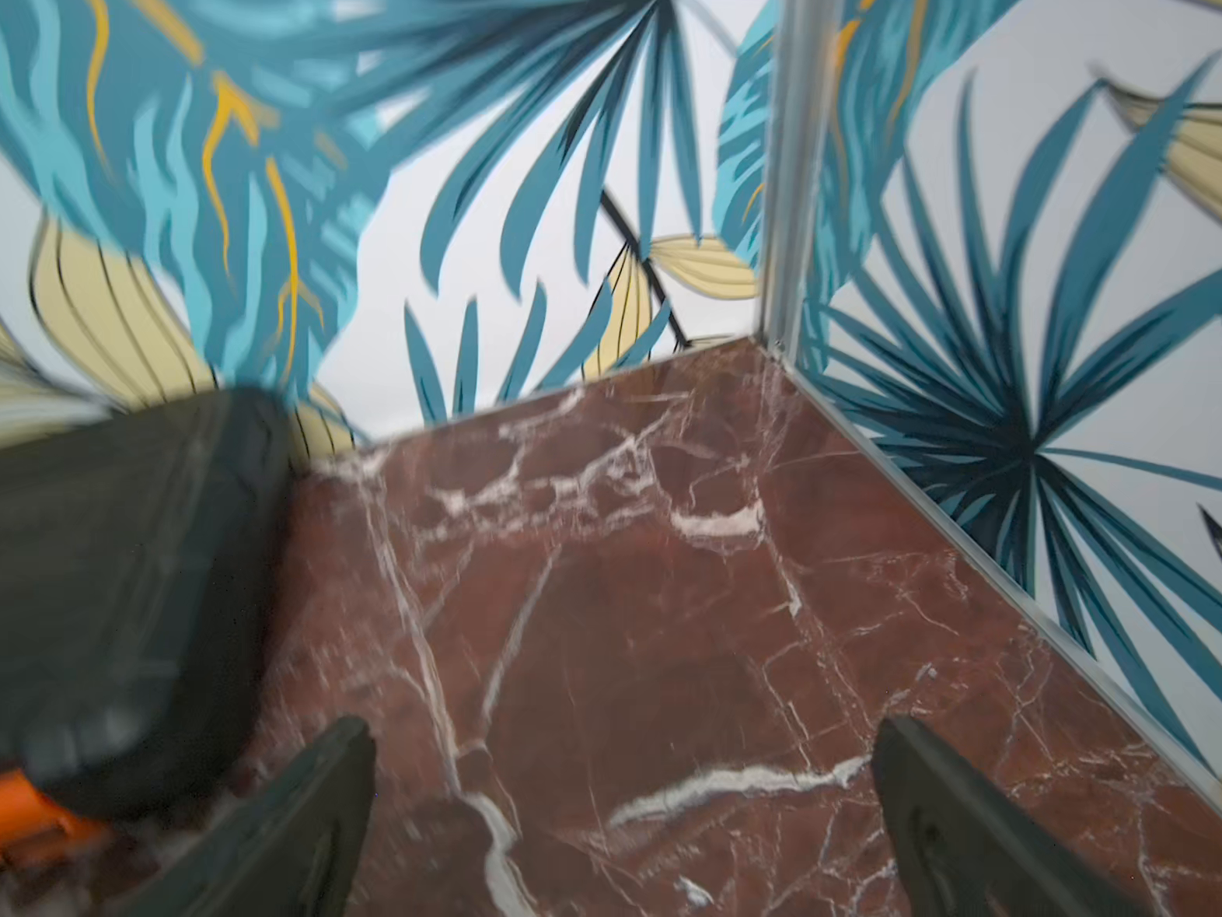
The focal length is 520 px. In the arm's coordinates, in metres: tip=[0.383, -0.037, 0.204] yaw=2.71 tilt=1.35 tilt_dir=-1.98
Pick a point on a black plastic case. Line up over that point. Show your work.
Black plastic case: pixel (84, 552)
Where the gripper would land: below the picture
Offset right in the picture ~ -0.317 m
Offset up in the picture ~ 0.147 m
Picture right, in the arm's axes = (cos(yaw), sin(yaw)) = (cos(2.71), sin(2.71)) = (-0.908, 0.418)
Picture up, in the arm's axes = (-sin(yaw), cos(yaw)) = (-0.418, -0.908)
Move = offset right * picture right + offset up * picture up = -0.317 * (-0.908, 0.418) + 0.147 * (-0.418, -0.908) = (0.226, -0.266) m
Target = tip + move = (0.383, -0.037) + (0.226, -0.266) = (0.609, -0.303) m
Length of the move = sqrt(0.226**2 + (-0.266)**2) = 0.349 m
Lined up already (within 0.02 m)? 0.349 >= 0.02, so no
